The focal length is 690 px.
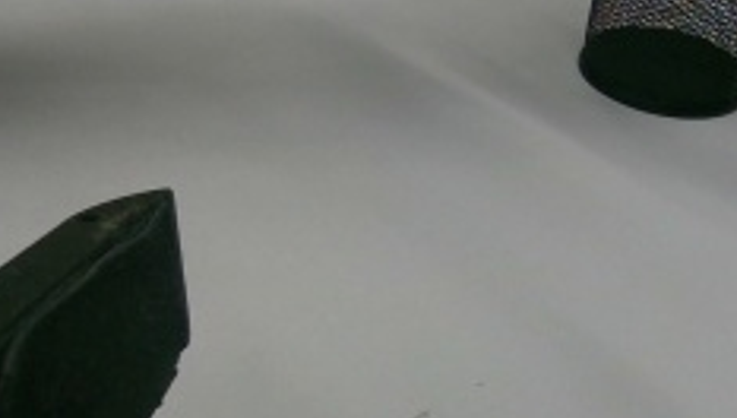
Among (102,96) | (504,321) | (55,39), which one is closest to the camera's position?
(504,321)

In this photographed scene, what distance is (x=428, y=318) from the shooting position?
0.677 feet

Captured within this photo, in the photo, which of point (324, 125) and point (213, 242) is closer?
point (213, 242)

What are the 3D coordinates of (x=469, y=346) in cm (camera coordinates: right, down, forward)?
(3.0, 3.9, 19.8)

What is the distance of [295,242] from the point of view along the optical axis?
233mm

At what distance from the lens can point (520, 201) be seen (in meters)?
0.248

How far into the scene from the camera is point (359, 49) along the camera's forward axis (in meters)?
0.340

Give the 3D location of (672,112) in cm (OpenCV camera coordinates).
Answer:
(13.6, -4.3, 29.2)

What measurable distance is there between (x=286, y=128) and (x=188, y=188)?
50mm

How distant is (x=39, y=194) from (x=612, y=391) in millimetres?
200

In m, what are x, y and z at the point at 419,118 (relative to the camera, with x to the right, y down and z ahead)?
(0.022, -0.038, 0.291)

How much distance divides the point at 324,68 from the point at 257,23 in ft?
0.197

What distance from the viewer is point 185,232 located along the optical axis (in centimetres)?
23.7

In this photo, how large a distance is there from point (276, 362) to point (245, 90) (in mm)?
150

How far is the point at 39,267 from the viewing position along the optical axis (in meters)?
0.073

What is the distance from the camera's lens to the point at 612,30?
0.291 metres

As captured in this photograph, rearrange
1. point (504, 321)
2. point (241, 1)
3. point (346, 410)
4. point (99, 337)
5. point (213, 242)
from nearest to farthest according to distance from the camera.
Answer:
point (99, 337) < point (346, 410) < point (504, 321) < point (213, 242) < point (241, 1)

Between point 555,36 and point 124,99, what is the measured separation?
21.2cm

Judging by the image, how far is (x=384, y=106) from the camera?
298 mm

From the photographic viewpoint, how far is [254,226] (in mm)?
239

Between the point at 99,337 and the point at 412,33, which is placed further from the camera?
the point at 412,33

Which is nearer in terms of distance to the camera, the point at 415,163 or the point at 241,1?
the point at 415,163

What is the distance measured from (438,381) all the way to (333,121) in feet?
0.442
